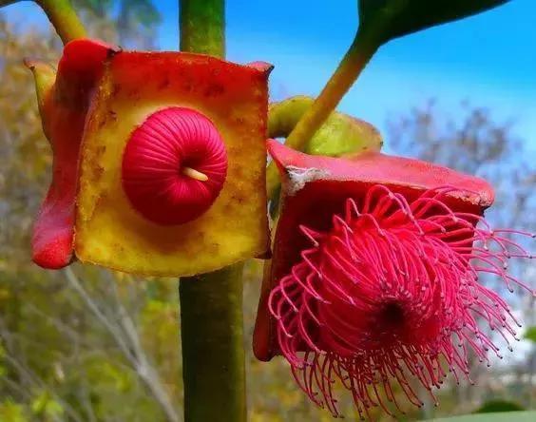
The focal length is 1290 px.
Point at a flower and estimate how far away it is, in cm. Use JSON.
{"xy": [382, 277], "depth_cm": 21.3}
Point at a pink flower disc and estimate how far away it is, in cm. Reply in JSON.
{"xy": [174, 165], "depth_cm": 19.9}
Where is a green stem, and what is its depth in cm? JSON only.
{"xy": [329, 97], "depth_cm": 21.6}
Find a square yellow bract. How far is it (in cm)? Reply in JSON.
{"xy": [111, 138], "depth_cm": 19.9}
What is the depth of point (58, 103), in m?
0.21
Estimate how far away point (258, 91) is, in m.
0.20
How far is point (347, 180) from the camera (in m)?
0.20
